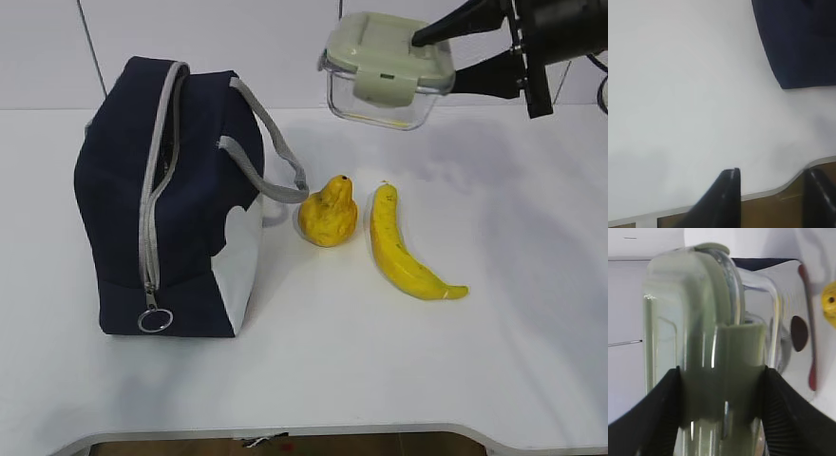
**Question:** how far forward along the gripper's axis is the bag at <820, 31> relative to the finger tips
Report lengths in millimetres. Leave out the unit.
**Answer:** 225

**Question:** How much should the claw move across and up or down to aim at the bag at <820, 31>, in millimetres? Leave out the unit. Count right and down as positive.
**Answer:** (+49, -26)

